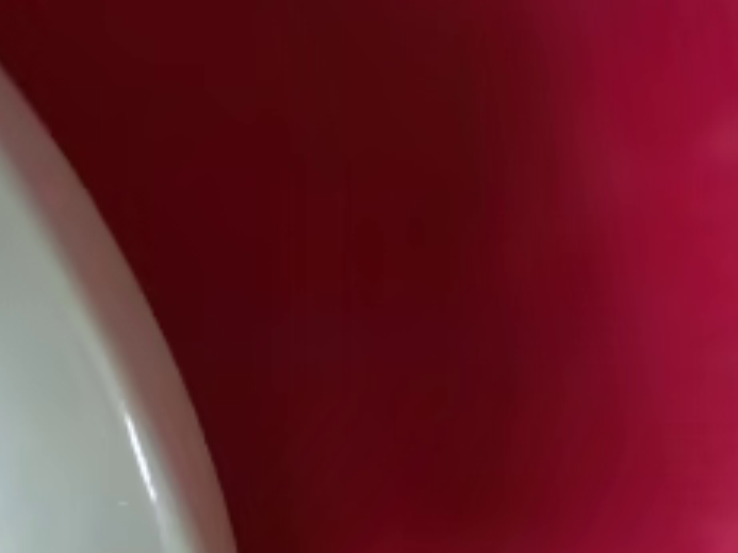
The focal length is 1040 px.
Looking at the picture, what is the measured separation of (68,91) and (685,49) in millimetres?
48

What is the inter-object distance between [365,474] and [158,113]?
0.035 metres

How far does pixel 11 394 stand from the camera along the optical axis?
0.093 m

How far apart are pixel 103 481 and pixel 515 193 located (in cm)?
4.6

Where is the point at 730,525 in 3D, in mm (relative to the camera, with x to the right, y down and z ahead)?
(28, 20, 84)

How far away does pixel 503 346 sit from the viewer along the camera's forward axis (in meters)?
0.084

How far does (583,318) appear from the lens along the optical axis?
82 millimetres

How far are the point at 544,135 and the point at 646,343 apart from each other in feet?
0.058

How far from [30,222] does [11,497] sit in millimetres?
28

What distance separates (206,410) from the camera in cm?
9.2

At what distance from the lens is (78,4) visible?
0.084m

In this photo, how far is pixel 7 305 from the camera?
0.091 metres

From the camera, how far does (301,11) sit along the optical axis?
0.080 m

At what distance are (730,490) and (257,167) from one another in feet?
0.147

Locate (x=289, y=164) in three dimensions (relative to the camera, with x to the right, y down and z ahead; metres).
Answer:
(-0.007, -0.009, 0.084)

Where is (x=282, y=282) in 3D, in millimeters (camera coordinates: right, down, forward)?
(-7, 1, 87)

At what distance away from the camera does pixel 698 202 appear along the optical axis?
7.7 centimetres

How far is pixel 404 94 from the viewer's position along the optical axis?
0.080m
